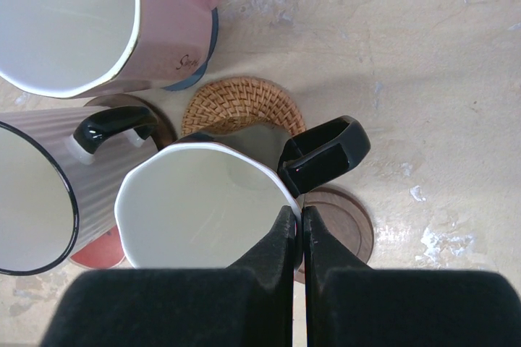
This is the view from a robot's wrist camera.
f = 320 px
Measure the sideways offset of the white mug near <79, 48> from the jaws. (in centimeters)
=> left by 11 cm
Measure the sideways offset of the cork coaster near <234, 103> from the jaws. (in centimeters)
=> left by 5 cm
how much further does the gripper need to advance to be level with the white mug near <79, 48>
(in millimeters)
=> 66 mm
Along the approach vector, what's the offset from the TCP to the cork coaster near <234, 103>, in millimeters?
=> 108 mm
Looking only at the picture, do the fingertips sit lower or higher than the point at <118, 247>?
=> higher
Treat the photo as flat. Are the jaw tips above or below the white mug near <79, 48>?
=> below
